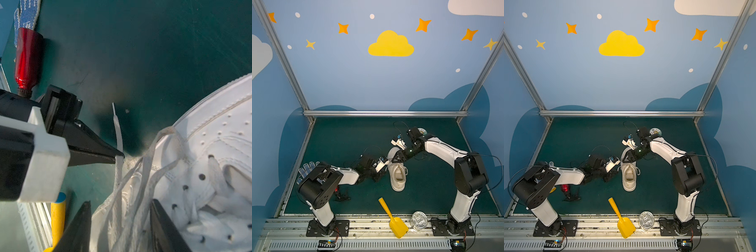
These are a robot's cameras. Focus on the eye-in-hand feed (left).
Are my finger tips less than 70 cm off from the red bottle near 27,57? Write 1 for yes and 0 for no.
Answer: 1
